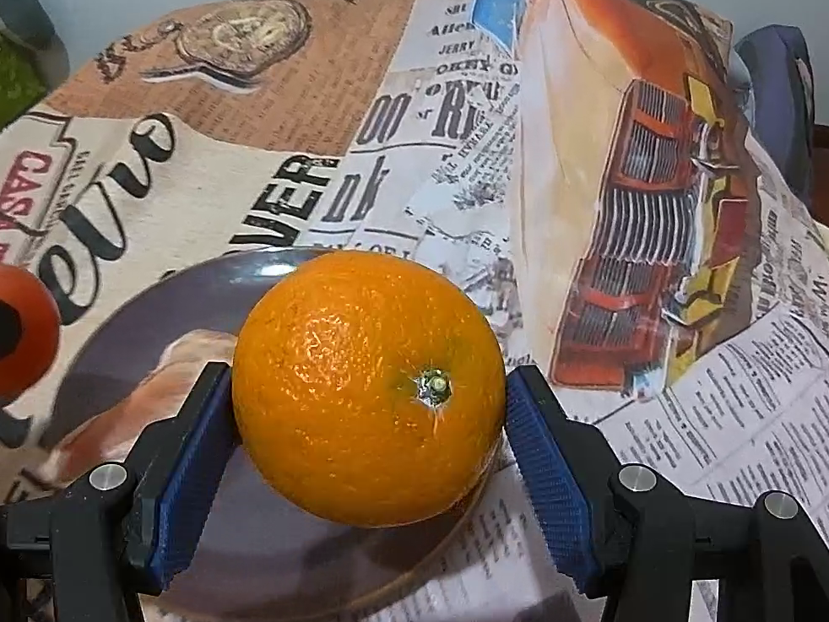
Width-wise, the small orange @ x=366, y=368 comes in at 6 centimeters.
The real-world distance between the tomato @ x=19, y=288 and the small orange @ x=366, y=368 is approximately 13 centimeters.
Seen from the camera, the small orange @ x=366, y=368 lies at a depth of 10 centimeters.
